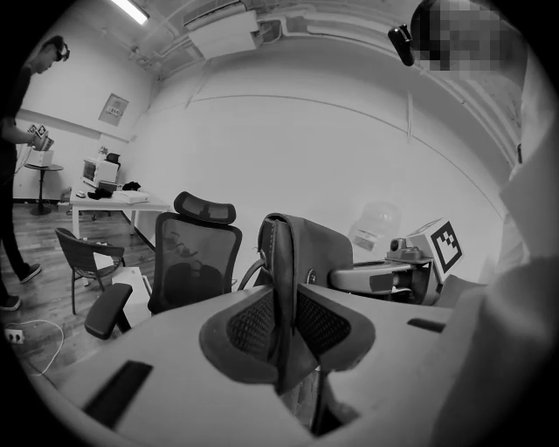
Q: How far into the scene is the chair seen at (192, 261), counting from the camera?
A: 63.1 cm.
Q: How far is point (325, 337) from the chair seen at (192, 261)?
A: 78.2 cm.
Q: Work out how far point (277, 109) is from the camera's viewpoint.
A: 99.1 cm.
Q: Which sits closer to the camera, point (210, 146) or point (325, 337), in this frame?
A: Point (325, 337).
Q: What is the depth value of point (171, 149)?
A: 128.2 cm.
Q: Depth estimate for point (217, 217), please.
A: 73.3 cm.
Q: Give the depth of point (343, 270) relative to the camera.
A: 14.6 cm.
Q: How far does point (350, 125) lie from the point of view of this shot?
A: 86.9 cm.
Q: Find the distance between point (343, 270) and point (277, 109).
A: 137.5 cm.
